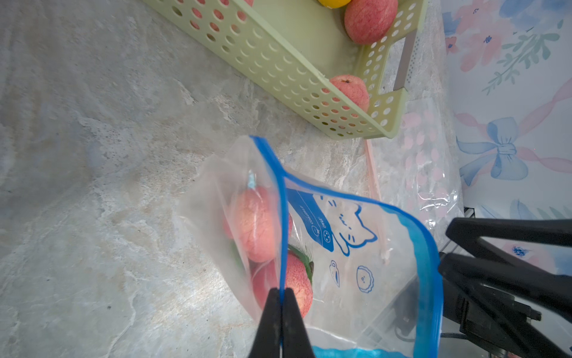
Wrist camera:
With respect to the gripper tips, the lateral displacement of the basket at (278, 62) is 0.3 cm left.
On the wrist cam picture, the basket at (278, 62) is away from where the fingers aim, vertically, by 9.6 cm up.
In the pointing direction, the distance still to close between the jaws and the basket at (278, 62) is 14.1 cm.
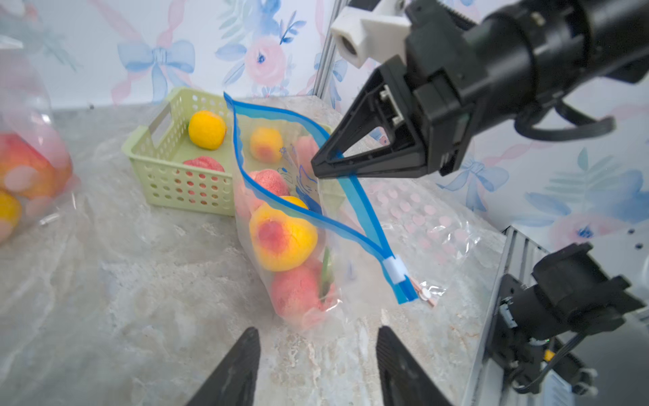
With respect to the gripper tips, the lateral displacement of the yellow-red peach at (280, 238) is 3.0 cm left.
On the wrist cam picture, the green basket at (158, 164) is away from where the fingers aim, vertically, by 0.7 cm up.
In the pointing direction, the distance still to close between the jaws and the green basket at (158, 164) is 20.0 cm.
